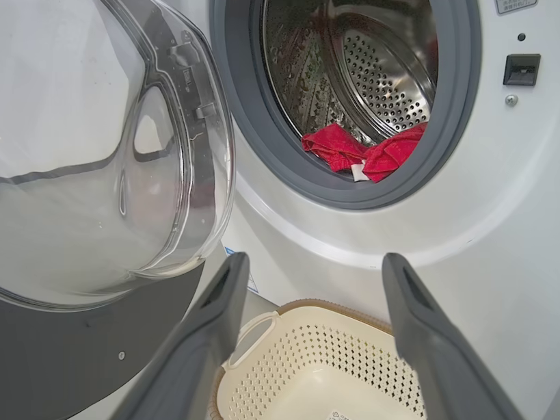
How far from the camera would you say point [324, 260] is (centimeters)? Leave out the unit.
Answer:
49.5
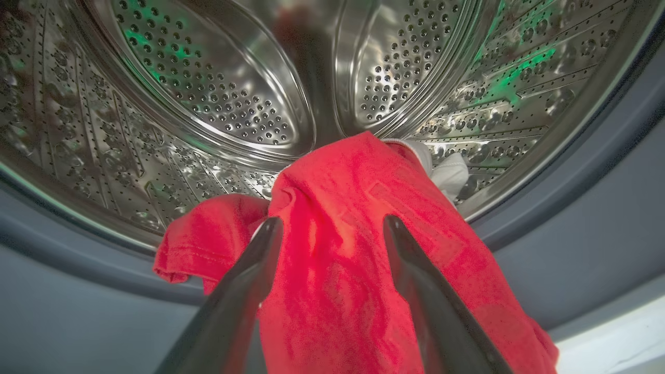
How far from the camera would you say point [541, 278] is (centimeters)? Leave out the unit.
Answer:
15.9
